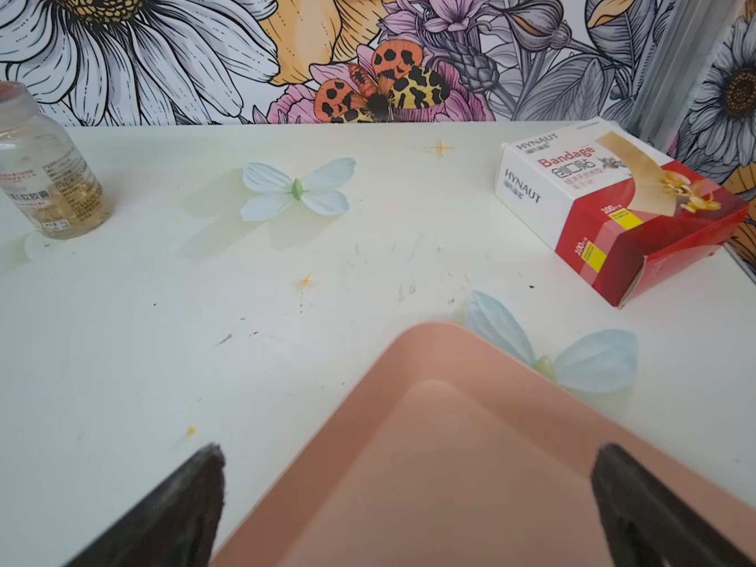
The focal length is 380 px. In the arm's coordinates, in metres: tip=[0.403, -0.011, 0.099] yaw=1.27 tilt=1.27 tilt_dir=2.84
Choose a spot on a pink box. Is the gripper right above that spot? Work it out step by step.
Pink box: at (439, 465)
Spot straight below the gripper: (411, 540)
Gap right in the image ≈ 0.013 m
Gap up in the image ≈ 0.027 m
Image right, in the arm's axes = (cos(yaw), sin(yaw)) = (cos(1.27), sin(1.27)) = (0.296, 0.955)
Image up, in the arm's axes = (-sin(yaw), cos(yaw)) = (-0.955, 0.296)
Move = gap right × image right + gap up × image up = 0.013 × (0.296, 0.955) + 0.027 × (-0.955, 0.296) = (-0.022, 0.020) m
New position = tip + move = (0.403, -0.011) + (-0.022, 0.020) = (0.381, 0.009) m
Length of the move = √((-0.022)² + 0.020²) = 0.030 m
Lined up (within 0.02 m)? 0.030 ≥ 0.02, so no
